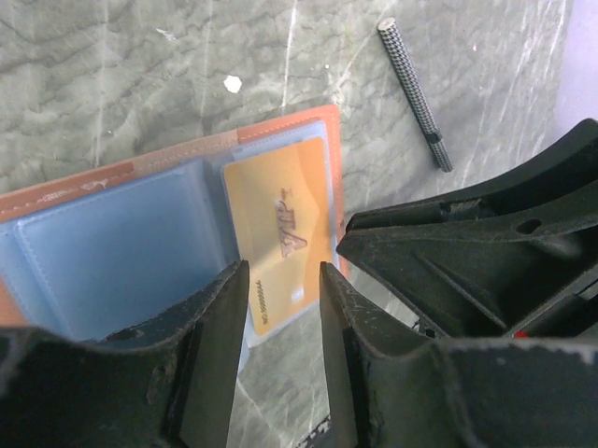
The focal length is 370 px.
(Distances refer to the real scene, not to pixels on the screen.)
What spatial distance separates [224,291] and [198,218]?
0.137 ft

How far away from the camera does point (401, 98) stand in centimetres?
22.5

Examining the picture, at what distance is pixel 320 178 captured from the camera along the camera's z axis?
178 millimetres

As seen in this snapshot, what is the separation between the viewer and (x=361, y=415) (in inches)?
2.42

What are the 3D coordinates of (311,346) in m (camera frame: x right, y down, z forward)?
(0.008, 0.073, 0.222)

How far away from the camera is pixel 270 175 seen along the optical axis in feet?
0.513

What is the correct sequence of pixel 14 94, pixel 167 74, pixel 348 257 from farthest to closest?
pixel 348 257 > pixel 167 74 > pixel 14 94

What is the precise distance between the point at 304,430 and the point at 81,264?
7.43 inches

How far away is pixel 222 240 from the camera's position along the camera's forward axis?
0.486ft

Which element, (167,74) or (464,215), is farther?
(464,215)

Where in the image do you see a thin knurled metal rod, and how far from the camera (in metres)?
[416,93], 0.223 metres

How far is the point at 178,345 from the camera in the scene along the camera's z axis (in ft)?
0.225

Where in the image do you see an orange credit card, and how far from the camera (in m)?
(281, 229), 0.167 m

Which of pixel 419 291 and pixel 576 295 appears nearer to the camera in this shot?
pixel 576 295

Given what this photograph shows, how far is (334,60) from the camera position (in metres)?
0.178

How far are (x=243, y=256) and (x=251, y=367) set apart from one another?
0.070m

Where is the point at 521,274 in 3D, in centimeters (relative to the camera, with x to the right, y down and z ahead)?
(9.3, 2.0, 15.1)

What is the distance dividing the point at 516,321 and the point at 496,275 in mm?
20

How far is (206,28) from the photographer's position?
131 mm
